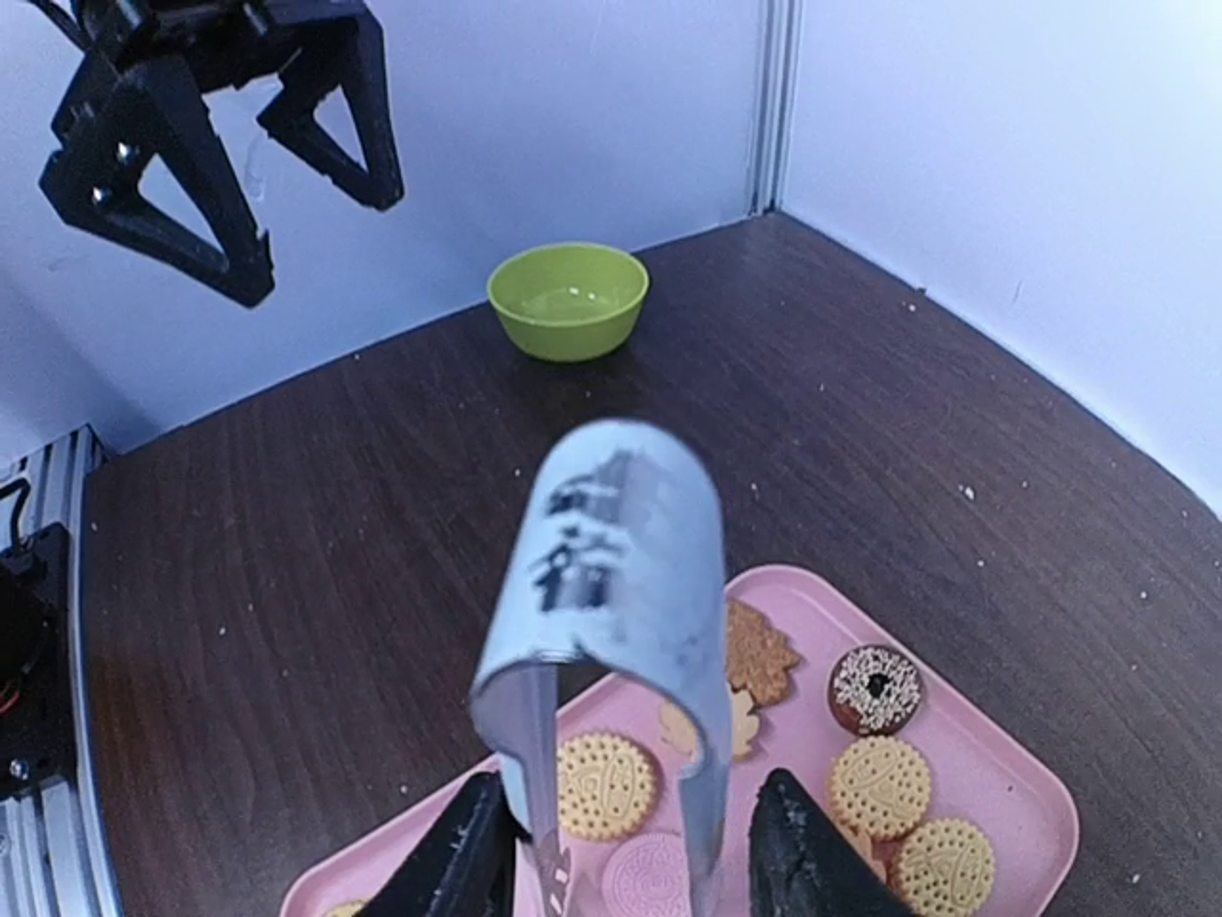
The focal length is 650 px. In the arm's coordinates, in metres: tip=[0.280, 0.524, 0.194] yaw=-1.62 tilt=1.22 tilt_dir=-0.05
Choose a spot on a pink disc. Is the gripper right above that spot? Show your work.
Pink disc: at (646, 870)
Spot straight below the gripper: (633, 912)
Offset right in the picture ≈ 0.005 m
Offset up in the picture ≈ 0.018 m
Picture right, in the arm's axes = (cos(yaw), sin(yaw)) = (cos(-1.62), sin(-1.62)) = (-0.049, -0.999)
Picture up, in the arm's axes = (-sin(yaw), cos(yaw)) = (0.999, -0.049)
Move = offset right × picture right + offset up × picture up = 0.005 × (-0.049, -0.999) + 0.018 × (0.999, -0.049) = (0.018, -0.006) m
Goal = tip + move = (0.280, 0.524) + (0.018, -0.006) = (0.298, 0.518) m
Distance to move = √(0.018² + (-0.006)²) = 0.019 m
Lined up (within 0.02 m)? 0.019 < 0.02, so yes
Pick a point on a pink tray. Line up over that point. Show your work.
Pink tray: at (990, 782)
Spot straight below the gripper: (633, 912)
Offset right in the picture ≈ 0.166 m
Offset up in the picture ≈ 0.040 m
Picture right, in the arm's axes = (cos(yaw), sin(yaw)) = (cos(-1.62), sin(-1.62)) = (-0.049, -0.999)
Picture up, in the arm's axes = (-sin(yaw), cos(yaw)) = (0.999, -0.049)
Move = offset right × picture right + offset up × picture up = 0.166 × (-0.049, -0.999) + 0.040 × (0.999, -0.049) = (0.032, -0.168) m
Goal = tip + move = (0.280, 0.524) + (0.032, -0.168) = (0.312, 0.356) m
Distance to move = √(0.032² + (-0.168)²) = 0.171 m
Lined up to begin with (within 0.02 m)? 0.171 ≥ 0.02, so no
